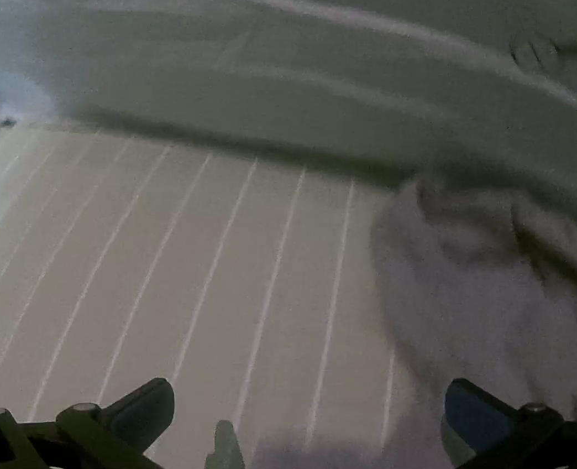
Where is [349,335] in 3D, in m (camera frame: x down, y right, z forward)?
(0.057, 0.034, 0.225)

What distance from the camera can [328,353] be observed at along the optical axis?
217mm

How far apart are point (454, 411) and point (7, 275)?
27.9cm

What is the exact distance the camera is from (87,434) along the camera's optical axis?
74mm

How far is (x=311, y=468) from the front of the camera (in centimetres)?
17.2

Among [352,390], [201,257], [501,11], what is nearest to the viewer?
[501,11]

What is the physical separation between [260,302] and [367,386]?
0.078 meters

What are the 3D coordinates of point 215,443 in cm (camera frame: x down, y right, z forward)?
(10.1, -3.7, 18.2)

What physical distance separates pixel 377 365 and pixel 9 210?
29.4 cm

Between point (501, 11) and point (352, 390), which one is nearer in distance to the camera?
point (501, 11)

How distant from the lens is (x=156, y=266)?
0.249 metres

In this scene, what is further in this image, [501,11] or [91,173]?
[91,173]

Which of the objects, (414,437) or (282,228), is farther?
(282,228)

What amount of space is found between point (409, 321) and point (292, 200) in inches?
4.63

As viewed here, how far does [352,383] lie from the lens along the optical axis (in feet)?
0.672

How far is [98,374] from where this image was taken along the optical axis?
201 mm

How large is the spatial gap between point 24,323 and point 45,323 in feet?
0.053

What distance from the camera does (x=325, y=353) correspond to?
0.712 ft

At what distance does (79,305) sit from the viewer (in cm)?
22.7

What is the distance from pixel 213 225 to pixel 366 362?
0.132 m

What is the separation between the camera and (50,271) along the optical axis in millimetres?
241

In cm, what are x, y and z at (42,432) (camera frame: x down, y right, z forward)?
(4.4, -5.8, 7.5)

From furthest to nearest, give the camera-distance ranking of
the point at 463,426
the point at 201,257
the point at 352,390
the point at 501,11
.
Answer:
the point at 201,257, the point at 352,390, the point at 501,11, the point at 463,426
